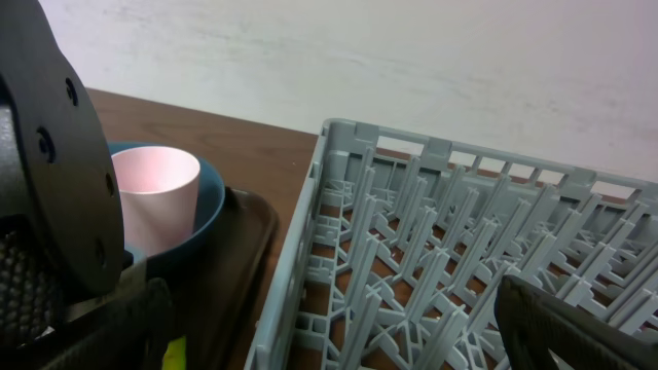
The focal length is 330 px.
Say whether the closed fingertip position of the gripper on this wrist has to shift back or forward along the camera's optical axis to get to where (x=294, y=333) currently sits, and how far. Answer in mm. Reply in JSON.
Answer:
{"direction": "forward", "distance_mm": 152}

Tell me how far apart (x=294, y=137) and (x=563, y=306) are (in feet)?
1.750

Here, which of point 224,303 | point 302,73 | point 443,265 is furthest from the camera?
point 302,73

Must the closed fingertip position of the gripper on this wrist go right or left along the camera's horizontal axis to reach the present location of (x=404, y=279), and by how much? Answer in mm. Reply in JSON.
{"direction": "right", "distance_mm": 77}

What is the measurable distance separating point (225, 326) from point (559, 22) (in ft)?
1.942

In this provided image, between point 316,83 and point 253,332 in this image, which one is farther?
point 316,83

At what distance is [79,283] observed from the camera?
0.235 ft

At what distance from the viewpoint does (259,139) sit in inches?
21.89

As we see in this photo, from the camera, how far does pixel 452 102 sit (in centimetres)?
55.7

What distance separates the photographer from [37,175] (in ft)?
0.214

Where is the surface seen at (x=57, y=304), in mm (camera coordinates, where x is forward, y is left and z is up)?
(67, 55, -25)

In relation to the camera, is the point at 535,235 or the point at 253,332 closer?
the point at 253,332

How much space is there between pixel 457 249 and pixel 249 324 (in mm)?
245

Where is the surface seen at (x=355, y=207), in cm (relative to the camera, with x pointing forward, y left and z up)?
(37.1, -3.2, -2.6)

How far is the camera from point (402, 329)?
0.867 ft

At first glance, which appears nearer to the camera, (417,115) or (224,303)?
(224,303)

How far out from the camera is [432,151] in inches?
15.58

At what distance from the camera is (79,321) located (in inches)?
2.65

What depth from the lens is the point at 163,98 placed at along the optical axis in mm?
606

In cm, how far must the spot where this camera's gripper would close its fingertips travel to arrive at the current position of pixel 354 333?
13.8

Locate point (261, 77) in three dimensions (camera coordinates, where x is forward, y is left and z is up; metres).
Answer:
(0.569, 0.110, 0.181)

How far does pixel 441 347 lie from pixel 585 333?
6.50 inches

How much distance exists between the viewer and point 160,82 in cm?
59.2

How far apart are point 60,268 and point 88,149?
45 millimetres

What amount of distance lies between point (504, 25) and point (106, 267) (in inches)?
22.86

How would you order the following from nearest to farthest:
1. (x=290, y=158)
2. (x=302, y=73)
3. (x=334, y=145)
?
(x=334, y=145) < (x=290, y=158) < (x=302, y=73)

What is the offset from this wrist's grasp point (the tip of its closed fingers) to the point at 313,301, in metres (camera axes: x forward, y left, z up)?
(0.191, 0.011, -0.066)
